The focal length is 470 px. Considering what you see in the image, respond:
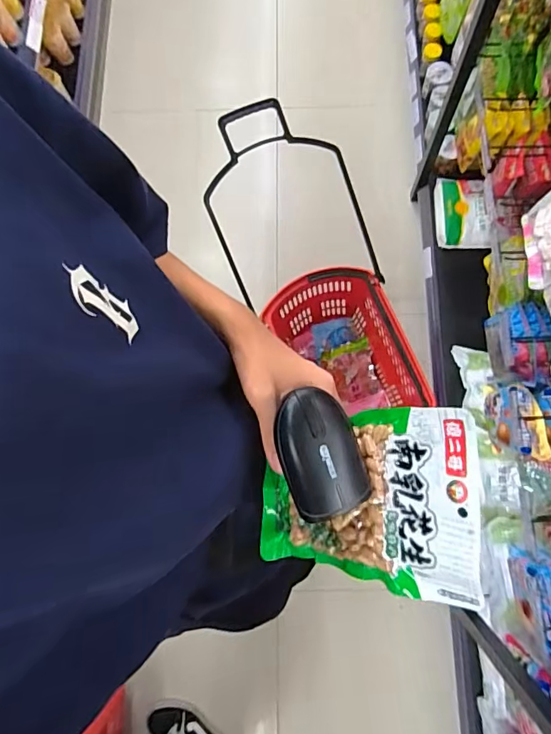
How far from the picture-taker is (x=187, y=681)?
144.7cm

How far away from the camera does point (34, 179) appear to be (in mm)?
259

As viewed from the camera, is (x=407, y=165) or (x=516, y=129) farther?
(x=407, y=165)

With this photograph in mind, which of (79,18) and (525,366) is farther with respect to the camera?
(79,18)

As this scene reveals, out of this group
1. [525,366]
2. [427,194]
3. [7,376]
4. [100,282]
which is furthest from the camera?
[427,194]

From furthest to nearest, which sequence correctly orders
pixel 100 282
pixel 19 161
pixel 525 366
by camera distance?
1. pixel 525 366
2. pixel 100 282
3. pixel 19 161

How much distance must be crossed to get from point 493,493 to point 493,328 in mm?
401

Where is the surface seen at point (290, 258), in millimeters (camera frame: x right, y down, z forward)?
(67, -430, 1722)

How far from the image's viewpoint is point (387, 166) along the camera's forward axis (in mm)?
1577

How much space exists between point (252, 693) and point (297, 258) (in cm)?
132.3

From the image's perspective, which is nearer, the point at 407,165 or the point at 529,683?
the point at 529,683

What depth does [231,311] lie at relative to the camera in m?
0.441

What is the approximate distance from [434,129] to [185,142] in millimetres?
911

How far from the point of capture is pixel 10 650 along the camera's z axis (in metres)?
0.233

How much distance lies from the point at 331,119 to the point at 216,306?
145.5 centimetres

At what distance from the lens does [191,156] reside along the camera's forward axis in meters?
1.689

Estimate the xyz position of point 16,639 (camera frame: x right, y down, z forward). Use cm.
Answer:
(-10.8, 11.2, 23.3)

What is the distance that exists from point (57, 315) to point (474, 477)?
0.299 m

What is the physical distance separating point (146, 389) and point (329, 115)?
1.604 m

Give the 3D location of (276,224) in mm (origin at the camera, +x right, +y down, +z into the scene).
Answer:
(15, -546, 1670)

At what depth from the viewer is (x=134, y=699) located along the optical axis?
56.27 inches

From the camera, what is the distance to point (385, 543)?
1.295 ft

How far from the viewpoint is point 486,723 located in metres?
1.157
